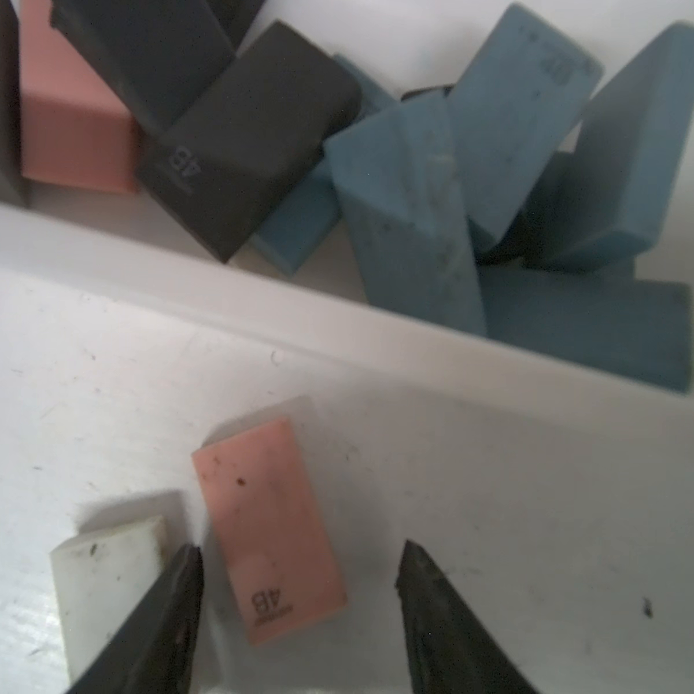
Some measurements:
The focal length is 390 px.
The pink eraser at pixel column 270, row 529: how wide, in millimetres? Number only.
25
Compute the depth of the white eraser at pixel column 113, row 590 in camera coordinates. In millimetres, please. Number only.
91
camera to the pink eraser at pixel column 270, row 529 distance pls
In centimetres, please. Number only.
9.3
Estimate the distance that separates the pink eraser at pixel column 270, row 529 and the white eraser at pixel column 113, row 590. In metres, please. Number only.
0.039
